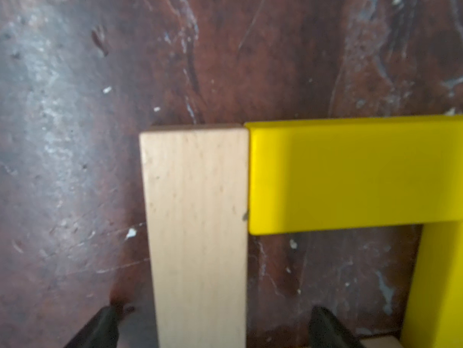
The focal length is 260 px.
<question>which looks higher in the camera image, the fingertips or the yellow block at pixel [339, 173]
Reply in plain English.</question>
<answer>The yellow block at pixel [339, 173] is higher in the camera image.</answer>
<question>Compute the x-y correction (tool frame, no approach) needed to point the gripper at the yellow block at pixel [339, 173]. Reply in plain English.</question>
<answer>Before approaching the yellow block at pixel [339, 173], the arm must first move 3.6 cm right and 5.3 cm up.</answer>
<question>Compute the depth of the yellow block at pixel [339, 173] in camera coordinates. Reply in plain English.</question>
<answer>From the lens, the yellow block at pixel [339, 173] is about 7.4 cm away.</answer>
